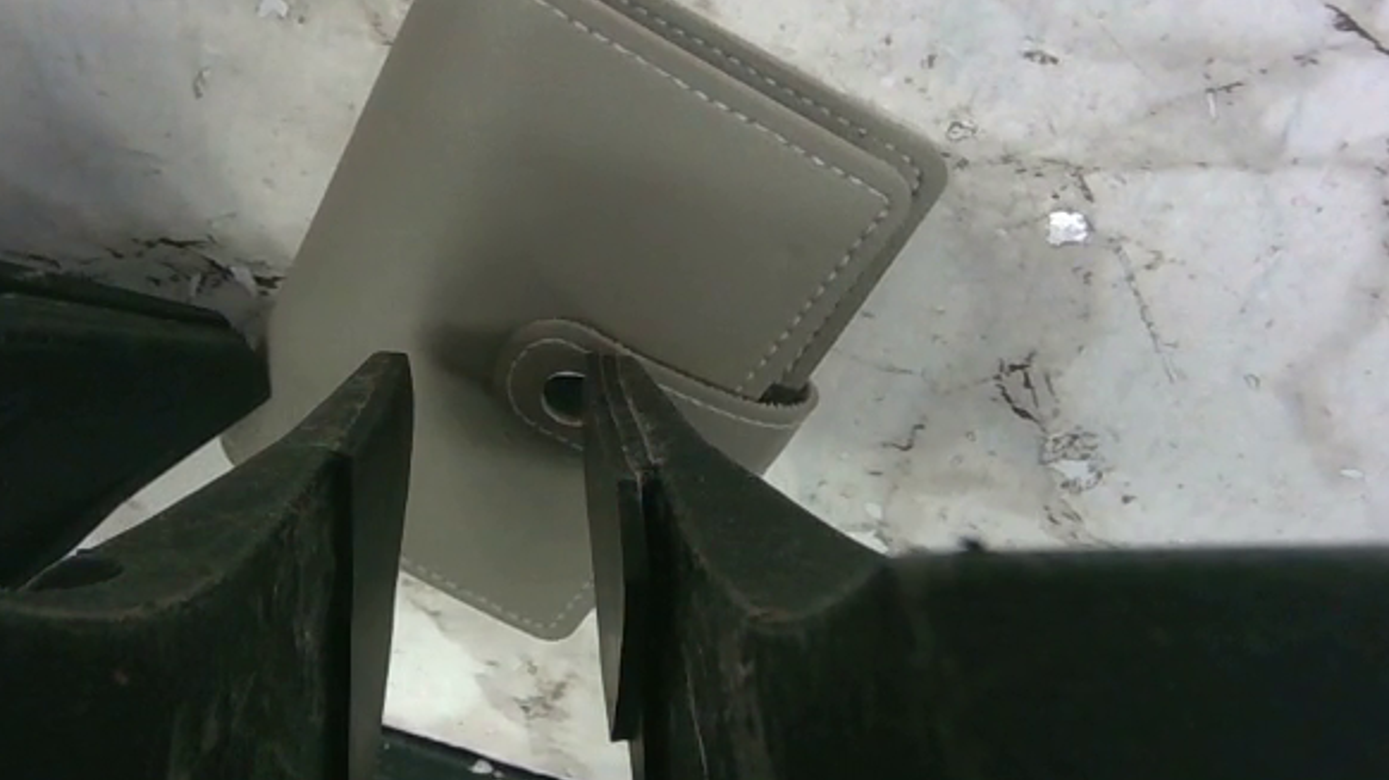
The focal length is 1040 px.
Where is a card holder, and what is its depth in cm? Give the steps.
Location: (612, 194)
Edges: (338, 175), (796, 426)
Apparent span = sqrt((796 - 338)^2 + (426 - 175)^2) = 522 px
True span: about 8.1 cm
Distance from the camera = focal length * true span / apparent span = 1040 * 8.1 / 522 = 16.1 cm
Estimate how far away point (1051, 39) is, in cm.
14.5
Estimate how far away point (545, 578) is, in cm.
18.3
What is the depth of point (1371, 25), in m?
0.138
